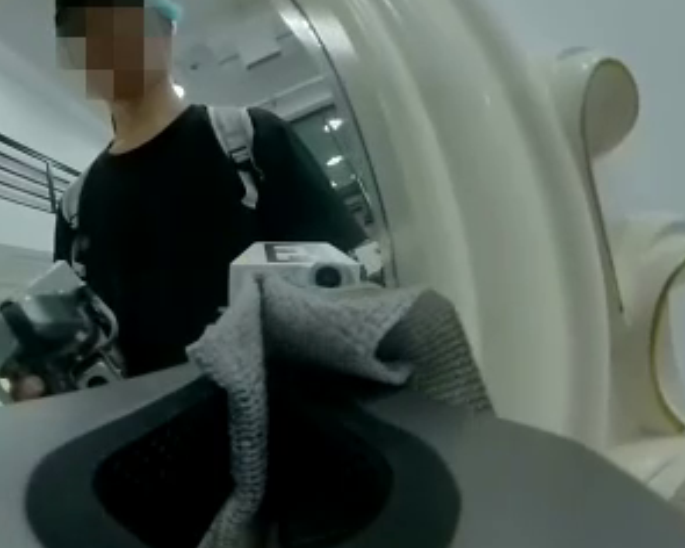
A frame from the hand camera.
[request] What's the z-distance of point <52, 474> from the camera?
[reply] Around 2 inches.
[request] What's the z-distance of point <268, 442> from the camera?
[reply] Around 4 inches.
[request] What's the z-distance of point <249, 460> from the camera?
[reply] Around 4 inches.
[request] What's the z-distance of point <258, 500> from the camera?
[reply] Around 4 inches.
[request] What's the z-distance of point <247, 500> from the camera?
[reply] Around 4 inches.
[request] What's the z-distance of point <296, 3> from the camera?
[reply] Around 5 inches.
